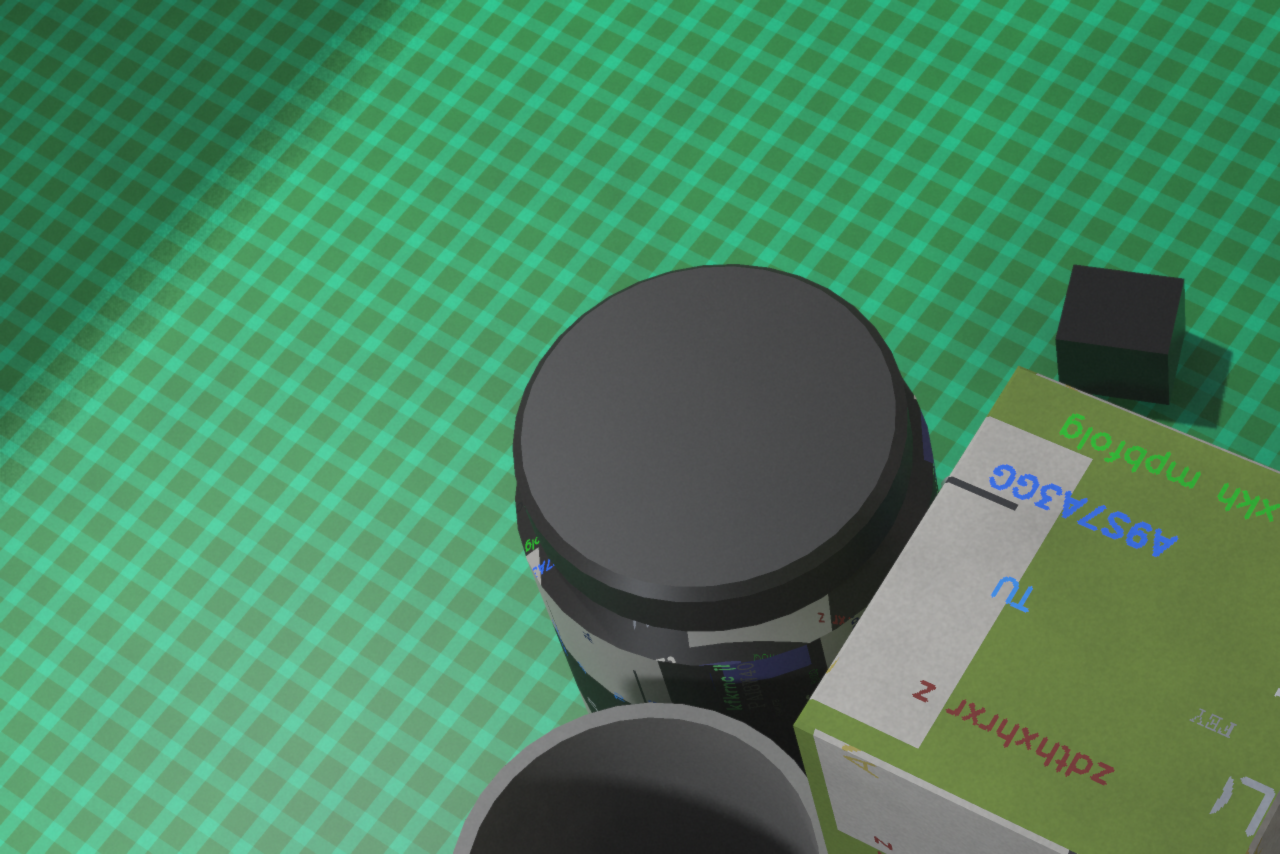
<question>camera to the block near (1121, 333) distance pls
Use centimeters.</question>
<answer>66.2</answer>
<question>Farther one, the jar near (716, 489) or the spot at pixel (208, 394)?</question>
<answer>spot at pixel (208, 394)</answer>
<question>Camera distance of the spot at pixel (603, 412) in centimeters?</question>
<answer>53.9</answer>
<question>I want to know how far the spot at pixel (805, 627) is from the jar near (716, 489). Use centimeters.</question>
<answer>3.0</answer>
